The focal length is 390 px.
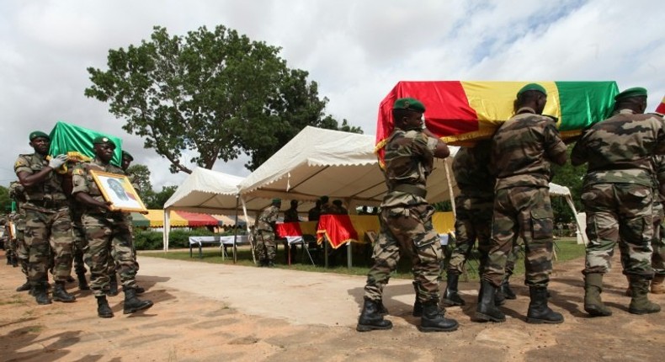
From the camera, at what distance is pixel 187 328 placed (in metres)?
3.27

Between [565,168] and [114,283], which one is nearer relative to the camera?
[114,283]

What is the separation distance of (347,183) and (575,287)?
20.9ft

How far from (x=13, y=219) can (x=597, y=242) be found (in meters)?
12.8

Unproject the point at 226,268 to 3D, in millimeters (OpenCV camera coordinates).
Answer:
(-2411, 1992, 8750)

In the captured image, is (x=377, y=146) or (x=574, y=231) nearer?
(x=377, y=146)

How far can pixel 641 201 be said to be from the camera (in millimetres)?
3330

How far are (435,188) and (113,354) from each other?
9.75 meters

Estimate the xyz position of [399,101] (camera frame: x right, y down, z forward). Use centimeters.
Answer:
(55, -65, 316)

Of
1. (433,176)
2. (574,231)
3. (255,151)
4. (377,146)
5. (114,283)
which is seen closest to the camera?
(377,146)

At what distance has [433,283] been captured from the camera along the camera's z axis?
2.96m

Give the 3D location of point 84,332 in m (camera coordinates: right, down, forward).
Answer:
(-2.10, 1.28, 3.27)

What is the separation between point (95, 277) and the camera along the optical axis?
3.90m

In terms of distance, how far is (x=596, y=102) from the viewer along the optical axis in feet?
13.2

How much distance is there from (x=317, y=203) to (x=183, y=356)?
27.7 feet

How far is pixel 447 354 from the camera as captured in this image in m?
2.43

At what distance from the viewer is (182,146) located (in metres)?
23.9

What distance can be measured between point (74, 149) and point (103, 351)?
352cm

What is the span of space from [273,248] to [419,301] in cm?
638

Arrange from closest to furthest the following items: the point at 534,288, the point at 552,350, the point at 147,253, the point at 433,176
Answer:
1. the point at 552,350
2. the point at 534,288
3. the point at 433,176
4. the point at 147,253

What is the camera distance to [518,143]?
3.21 meters

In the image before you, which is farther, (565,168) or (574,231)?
(565,168)

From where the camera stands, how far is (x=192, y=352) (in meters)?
2.61
